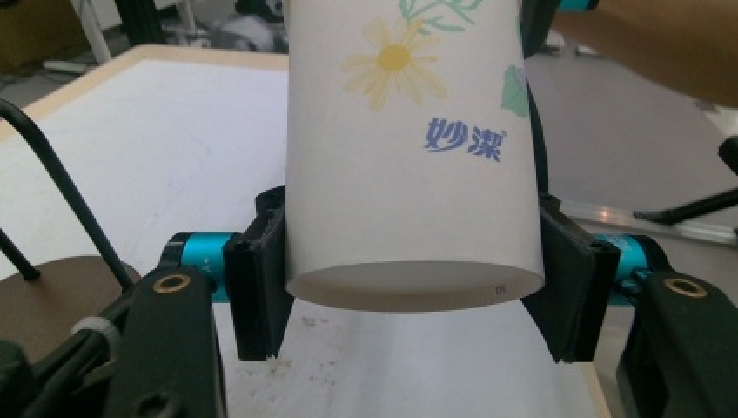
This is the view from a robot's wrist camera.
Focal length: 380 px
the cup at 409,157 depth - 6.9 cm
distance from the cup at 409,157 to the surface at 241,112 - 41.0 cm
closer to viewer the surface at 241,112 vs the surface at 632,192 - the surface at 241,112
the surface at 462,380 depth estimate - 20.9 cm
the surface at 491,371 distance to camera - 21.4 cm
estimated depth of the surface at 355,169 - 7.1 cm
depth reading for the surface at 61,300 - 22.2 cm
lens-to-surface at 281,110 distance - 44.4 cm
